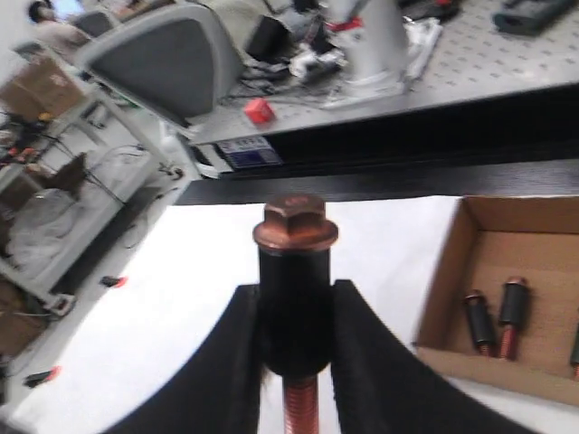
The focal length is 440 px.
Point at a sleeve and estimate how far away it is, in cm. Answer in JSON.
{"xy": [295, 303], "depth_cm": 9.9}
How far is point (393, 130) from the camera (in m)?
0.606
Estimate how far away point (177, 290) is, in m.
0.628
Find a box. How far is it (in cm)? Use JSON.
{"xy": [451, 263], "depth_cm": 39.6}
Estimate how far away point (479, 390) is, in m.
0.341
